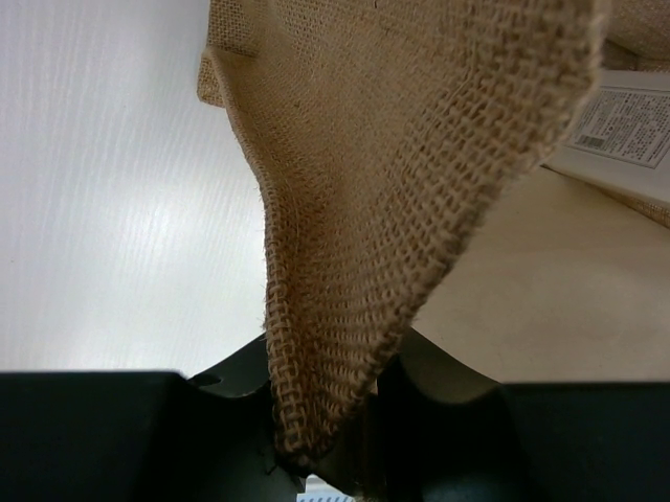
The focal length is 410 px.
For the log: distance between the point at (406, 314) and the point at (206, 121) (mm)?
233 mm

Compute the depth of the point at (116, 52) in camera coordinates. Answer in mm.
The camera is 228 mm from the point at (116, 52).

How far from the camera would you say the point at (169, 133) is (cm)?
It's roughly 25.4 cm from the lens.

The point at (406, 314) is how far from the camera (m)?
I'd estimate 0.067 m.

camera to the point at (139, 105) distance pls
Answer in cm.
Around 24.2 cm.

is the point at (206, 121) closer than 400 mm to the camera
yes

